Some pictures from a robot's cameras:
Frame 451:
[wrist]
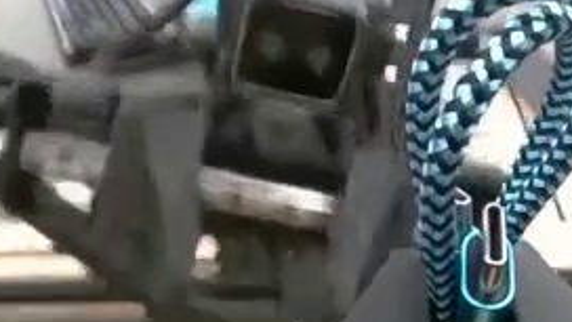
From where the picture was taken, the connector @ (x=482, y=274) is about 7.9 centimeters away.
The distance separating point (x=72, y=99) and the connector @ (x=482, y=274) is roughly 21.7 centimeters.
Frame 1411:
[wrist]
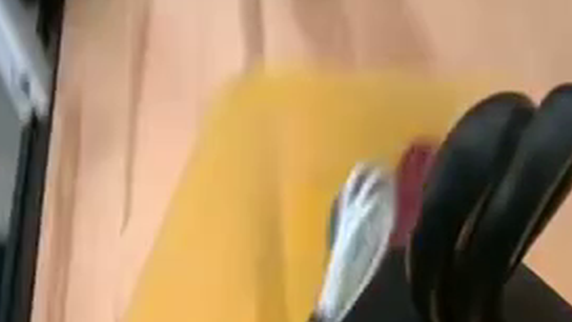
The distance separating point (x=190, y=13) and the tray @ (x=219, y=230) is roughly 15.6 centimeters.
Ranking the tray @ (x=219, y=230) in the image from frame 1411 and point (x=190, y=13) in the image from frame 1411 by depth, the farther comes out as point (x=190, y=13) in the image from frame 1411.
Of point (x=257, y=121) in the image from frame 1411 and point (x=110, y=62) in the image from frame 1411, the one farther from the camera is point (x=110, y=62) in the image from frame 1411.
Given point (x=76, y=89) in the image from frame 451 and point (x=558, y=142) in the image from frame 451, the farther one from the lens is point (x=76, y=89) in the image from frame 451.
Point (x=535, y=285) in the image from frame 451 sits 8.0 centimeters from the camera.
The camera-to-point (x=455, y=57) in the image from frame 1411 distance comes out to 31.9 centimeters.
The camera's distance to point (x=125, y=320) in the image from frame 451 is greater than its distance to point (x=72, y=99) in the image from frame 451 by 29.9 centimeters.
